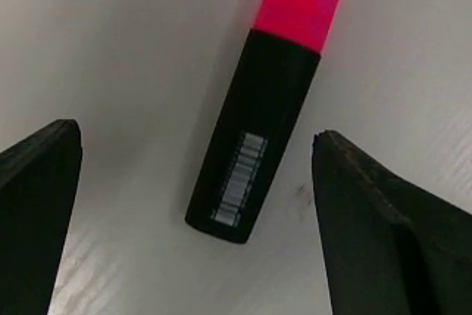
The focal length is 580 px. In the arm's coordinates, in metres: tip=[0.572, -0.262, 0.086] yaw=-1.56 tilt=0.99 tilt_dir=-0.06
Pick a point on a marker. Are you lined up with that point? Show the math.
Marker: at (285, 39)
Going straight down, the gripper lands at: (182, 137)
Offset right in the picture ≈ 0.034 m
Offset up in the picture ≈ 0.034 m
Picture right, in the arm's axes = (cos(yaw), sin(yaw)) = (cos(-1.56), sin(-1.56)) = (0.011, -1.000)
Picture up, in the arm's axes = (-sin(yaw), cos(yaw)) = (1.000, 0.011)
Move = offset right × picture right + offset up × picture up = 0.034 × (0.011, -1.000) + 0.034 × (1.000, 0.011) = (0.034, -0.034) m
New position = tip + move = (0.572, -0.262) + (0.034, -0.034) = (0.606, -0.296) m
Distance to move = √(0.034² + (-0.034)²) = 0.048 m
Lined up (within 0.02 m)? 0.048 ≥ 0.02, so no
